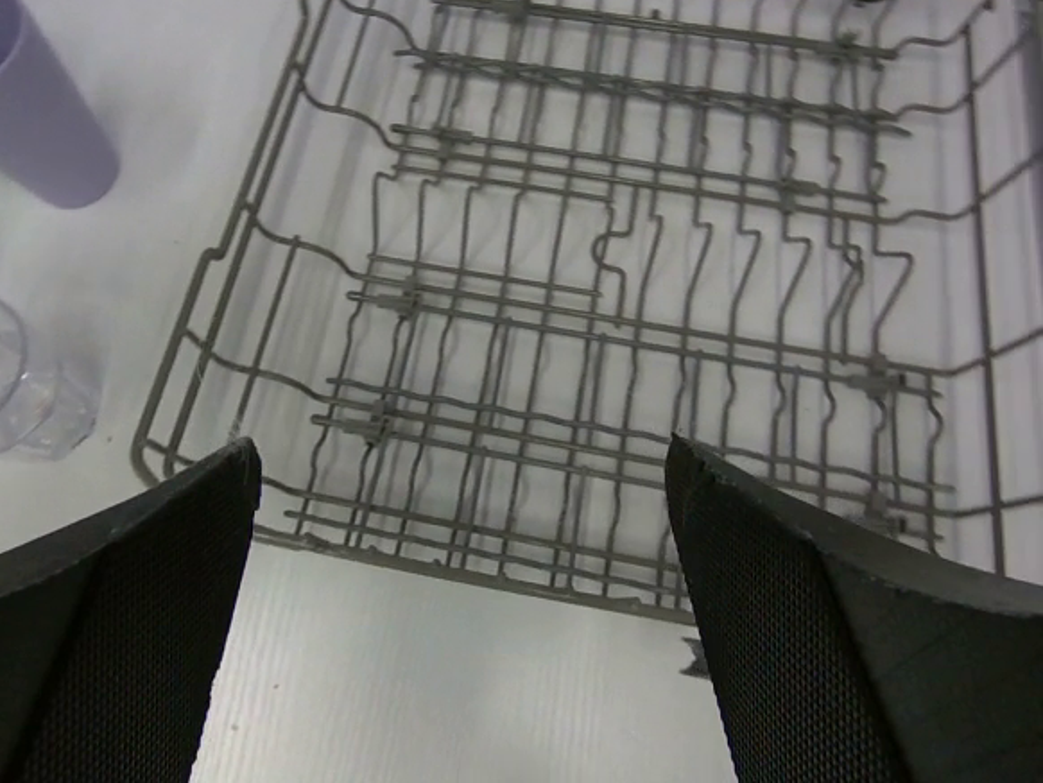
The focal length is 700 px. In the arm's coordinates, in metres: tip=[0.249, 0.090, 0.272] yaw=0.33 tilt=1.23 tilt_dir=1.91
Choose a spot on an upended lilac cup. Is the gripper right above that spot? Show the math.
Upended lilac cup: pixel (17, 76)
Spot straight below the gripper: (482, 556)
Gap right in the image ~ -0.244 m
Gap up in the image ~ 0.243 m
Image right, in the arm's axes = (cos(yaw), sin(yaw)) = (cos(0.33), sin(0.33)) = (0.946, 0.324)
Image up, in the arm's axes = (-sin(yaw), cos(yaw)) = (-0.324, 0.946)
Move = gap right * image right + gap up * image up = -0.244 * (0.946, 0.324) + 0.243 * (-0.324, 0.946) = (-0.310, 0.151) m
Goal = tip + move = (0.249, 0.090) + (-0.310, 0.151) = (-0.061, 0.241) m
Length of the move = sqrt((-0.310)**2 + 0.151**2) = 0.345 m
Lined up (within 0.02 m)? 0.345 >= 0.02, so no
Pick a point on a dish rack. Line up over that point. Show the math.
Dish rack: pixel (595, 190)
Spot straight below the gripper: (482, 556)
Gap right in the image ~ 0.080 m
Gap up in the image ~ 0.237 m
Image right, in the arm's axes = (cos(yaw), sin(yaw)) = (cos(0.33), sin(0.33)) = (0.946, 0.324)
Image up, in the arm's axes = (-sin(yaw), cos(yaw)) = (-0.324, 0.946)
Move = gap right * image right + gap up * image up = 0.080 * (0.946, 0.324) + 0.237 * (-0.324, 0.946) = (-0.001, 0.250) m
Goal = tip + move = (0.249, 0.090) + (-0.001, 0.250) = (0.248, 0.340) m
Length of the move = sqrt((-0.001)**2 + 0.250**2) = 0.250 m
Lined up already (within 0.02 m)? 0.250 >= 0.02, so no
